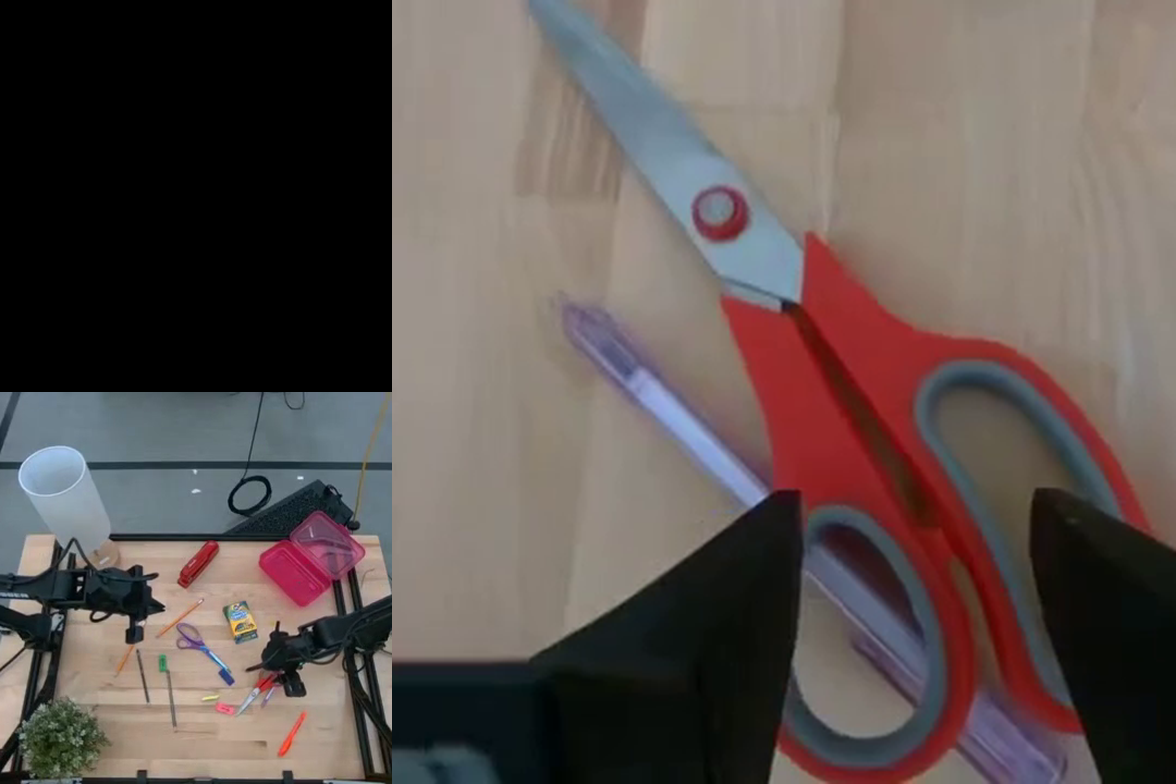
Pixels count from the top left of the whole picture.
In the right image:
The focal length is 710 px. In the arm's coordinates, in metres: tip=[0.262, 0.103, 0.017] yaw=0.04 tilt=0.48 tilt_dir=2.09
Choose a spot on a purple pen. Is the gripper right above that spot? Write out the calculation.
Purple pen: at (671, 425)
Going straight down, the gripper lands at: (933, 501)
Offset right in the picture ≈ -0.056 m
Offset up in the picture ≈ 0.014 m
Picture right, in the arm's axes = (cos(yaw), sin(yaw)) = (cos(0.04), sin(0.04)) = (0.999, 0.040)
Picture up, in the arm's axes = (-sin(yaw), cos(yaw)) = (-0.040, 0.999)
Move = offset right × picture right + offset up × picture up = -0.056 × (0.999, 0.040) + 0.014 × (-0.040, 0.999) = (-0.057, 0.012) m
Goal = tip + move = (0.262, 0.103) + (-0.057, 0.012) = (0.205, 0.115) m
Distance to move = √((-0.057)² + 0.012²) = 0.058 m
Lined up (within 0.02 m)? 0.058 ≥ 0.02, so no
